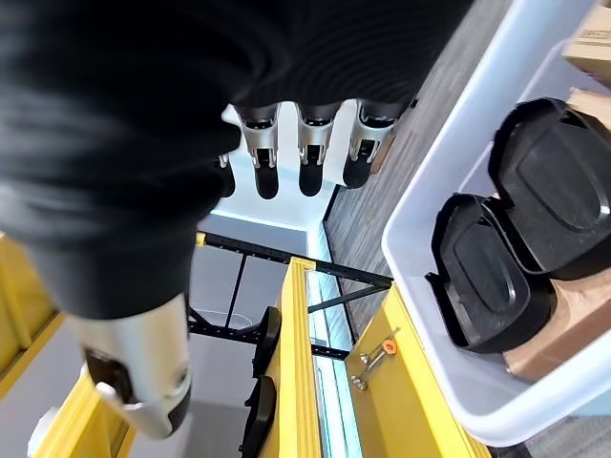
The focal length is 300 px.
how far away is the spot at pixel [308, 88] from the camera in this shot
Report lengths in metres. 0.075 m
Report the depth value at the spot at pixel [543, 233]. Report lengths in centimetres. 32.9 cm
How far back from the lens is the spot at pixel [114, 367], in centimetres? 6.6 cm
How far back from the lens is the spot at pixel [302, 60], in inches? 2.6 in
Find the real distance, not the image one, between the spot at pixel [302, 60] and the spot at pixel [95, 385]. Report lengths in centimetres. 8.6 cm
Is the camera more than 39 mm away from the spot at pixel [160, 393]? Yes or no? yes
